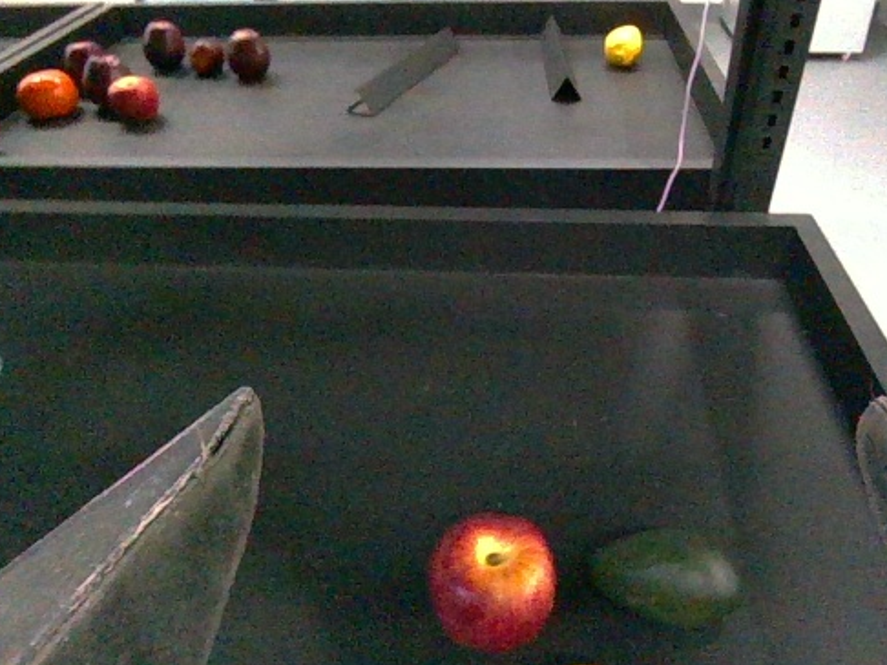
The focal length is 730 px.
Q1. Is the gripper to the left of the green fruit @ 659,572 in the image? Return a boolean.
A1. true

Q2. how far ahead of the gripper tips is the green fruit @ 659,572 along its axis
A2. The green fruit @ 659,572 is 22.2 cm ahead.

